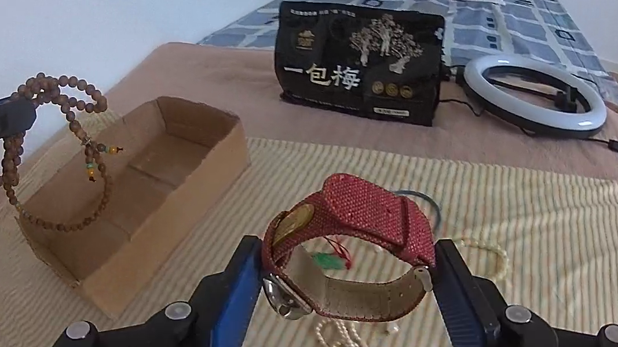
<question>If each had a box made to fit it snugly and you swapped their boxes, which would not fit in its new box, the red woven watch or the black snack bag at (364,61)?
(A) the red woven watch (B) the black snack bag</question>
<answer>B</answer>
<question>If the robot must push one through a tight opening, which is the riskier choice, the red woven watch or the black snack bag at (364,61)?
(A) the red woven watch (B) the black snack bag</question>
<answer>B</answer>
